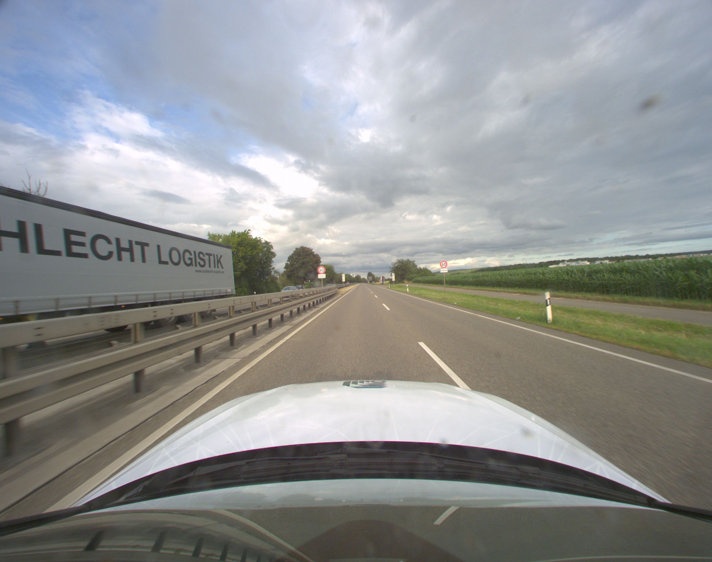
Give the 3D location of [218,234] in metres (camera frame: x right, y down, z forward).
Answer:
(-19.20, -6.00, 35.85)

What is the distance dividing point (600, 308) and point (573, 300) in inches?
141

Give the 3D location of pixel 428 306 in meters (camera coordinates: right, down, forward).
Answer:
(3.92, 1.58, 15.47)

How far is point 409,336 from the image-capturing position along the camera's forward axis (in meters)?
7.27

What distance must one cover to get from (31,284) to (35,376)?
21.3ft

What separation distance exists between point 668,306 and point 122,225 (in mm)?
22099

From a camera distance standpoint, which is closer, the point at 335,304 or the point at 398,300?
the point at 335,304

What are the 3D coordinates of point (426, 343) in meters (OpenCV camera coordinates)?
(1.59, 1.54, 6.45)

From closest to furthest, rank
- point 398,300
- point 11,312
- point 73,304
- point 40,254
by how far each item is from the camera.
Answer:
point 11,312 → point 40,254 → point 73,304 → point 398,300

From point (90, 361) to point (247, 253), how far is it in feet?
123

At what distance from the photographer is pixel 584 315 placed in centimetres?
1135

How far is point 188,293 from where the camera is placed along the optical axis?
11990mm

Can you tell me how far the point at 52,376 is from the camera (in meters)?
2.34

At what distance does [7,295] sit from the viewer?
5802 millimetres

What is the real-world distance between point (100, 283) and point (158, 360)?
6.85m

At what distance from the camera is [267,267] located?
47665 mm

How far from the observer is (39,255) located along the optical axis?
21.4ft

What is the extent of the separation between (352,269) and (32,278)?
54.7 meters

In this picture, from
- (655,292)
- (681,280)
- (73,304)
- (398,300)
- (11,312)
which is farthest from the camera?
(398,300)

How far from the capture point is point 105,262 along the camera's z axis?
821cm

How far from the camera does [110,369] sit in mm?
2941

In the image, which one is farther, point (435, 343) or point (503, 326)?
point (503, 326)

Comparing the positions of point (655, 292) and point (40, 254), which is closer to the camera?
point (40, 254)
